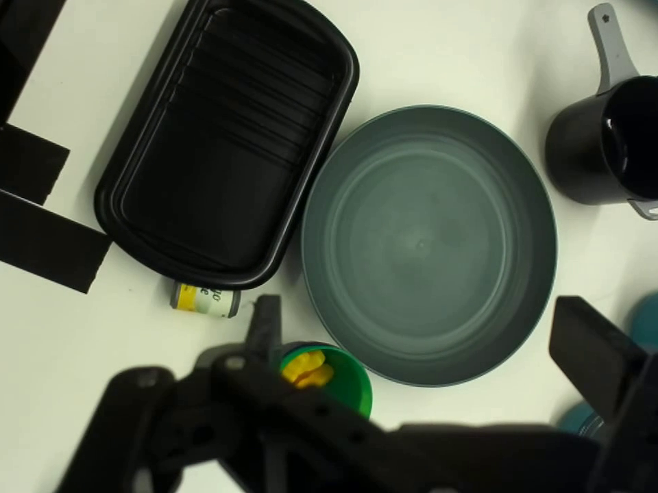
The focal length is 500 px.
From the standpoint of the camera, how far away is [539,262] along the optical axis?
1.615 ft

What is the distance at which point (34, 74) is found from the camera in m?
0.391

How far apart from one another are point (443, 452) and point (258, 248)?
0.353 m

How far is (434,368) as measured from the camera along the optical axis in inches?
18.40

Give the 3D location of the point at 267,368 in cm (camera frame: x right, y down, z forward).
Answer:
(-1.4, 2.8, 11.5)

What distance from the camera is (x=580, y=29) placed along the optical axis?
0.548 m

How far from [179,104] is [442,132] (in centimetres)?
24.3

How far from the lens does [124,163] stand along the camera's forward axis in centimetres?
38.4

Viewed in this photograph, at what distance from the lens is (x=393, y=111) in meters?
0.447

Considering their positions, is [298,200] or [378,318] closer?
[298,200]

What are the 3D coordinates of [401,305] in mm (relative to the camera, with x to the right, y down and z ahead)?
(69, 56, 477)

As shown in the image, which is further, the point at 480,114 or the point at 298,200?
the point at 480,114

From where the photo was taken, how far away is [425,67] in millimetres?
493

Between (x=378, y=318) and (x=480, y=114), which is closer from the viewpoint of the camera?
(x=378, y=318)

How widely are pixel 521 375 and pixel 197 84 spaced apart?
419 mm

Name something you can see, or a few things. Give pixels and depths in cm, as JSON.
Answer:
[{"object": "yellow chips", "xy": [306, 368], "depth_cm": 38.9}, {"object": "black pot", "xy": [623, 140], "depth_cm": 54.9}, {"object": "plate", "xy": [422, 239], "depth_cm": 48.4}]

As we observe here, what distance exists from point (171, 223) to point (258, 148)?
9.9cm

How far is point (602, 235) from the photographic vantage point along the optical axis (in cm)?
55.0
